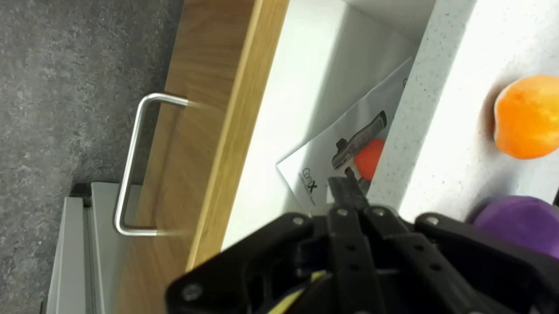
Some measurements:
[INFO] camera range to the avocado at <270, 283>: not in the image
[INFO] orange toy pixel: <528, 117>
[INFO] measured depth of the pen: not visible
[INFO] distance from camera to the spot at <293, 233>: 113 millimeters
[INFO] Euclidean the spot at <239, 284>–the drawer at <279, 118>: 241 millimeters
